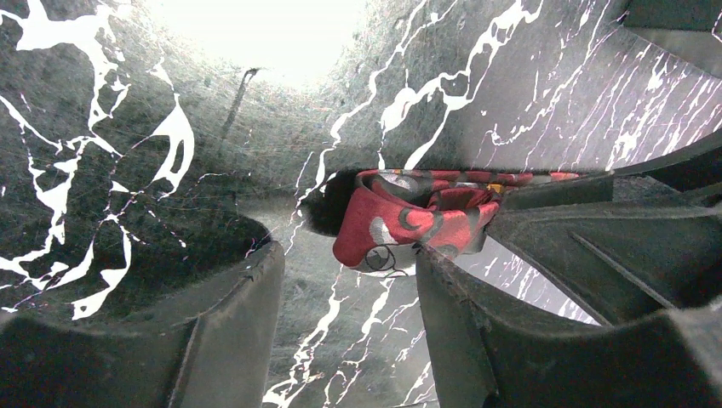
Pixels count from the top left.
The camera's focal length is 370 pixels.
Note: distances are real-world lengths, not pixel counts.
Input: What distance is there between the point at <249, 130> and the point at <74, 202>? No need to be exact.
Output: 6 cm
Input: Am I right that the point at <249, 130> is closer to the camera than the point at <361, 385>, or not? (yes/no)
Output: yes
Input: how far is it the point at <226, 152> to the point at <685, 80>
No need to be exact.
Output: 39 cm
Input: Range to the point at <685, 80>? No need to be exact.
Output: 32 cm
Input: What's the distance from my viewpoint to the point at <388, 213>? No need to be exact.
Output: 14 cm
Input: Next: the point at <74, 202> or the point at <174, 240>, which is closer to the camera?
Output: the point at <74, 202>
